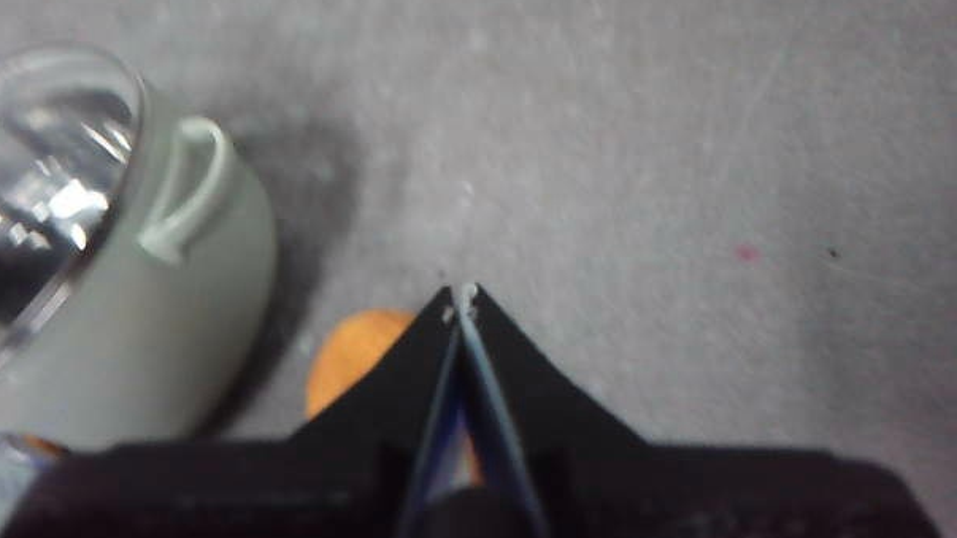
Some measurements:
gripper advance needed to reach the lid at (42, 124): 11 in
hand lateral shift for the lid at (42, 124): left: 10 in
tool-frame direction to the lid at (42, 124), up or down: down
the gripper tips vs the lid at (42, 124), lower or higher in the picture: lower
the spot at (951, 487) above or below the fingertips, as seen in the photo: below
